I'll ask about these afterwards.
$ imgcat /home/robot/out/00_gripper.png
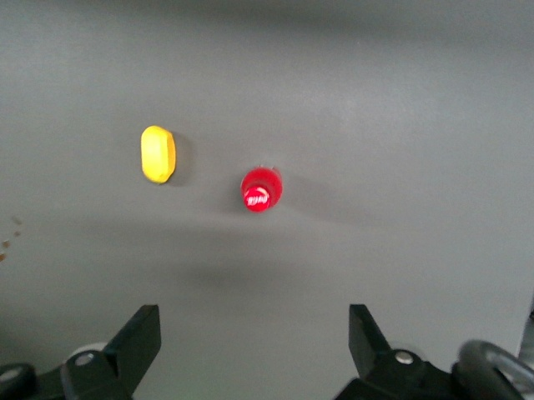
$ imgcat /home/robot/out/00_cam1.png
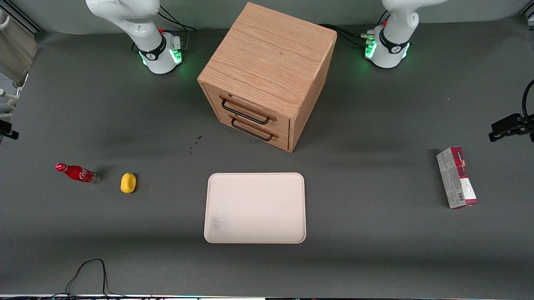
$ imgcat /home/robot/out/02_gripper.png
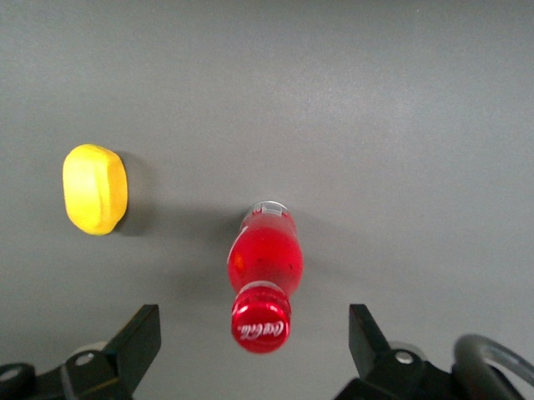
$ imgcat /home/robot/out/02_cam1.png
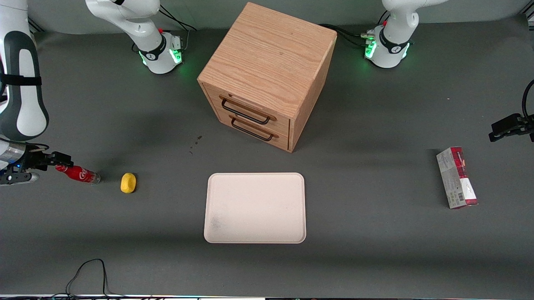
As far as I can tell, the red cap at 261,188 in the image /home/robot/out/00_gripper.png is 32 cm from the camera.
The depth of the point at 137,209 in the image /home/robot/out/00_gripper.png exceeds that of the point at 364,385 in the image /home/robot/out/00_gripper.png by 43 cm.
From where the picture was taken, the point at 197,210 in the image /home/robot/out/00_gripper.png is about 51 cm away.
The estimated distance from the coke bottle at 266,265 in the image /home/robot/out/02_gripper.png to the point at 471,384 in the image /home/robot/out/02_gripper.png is 11 cm.
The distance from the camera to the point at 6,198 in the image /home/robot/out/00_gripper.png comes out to 51 cm.
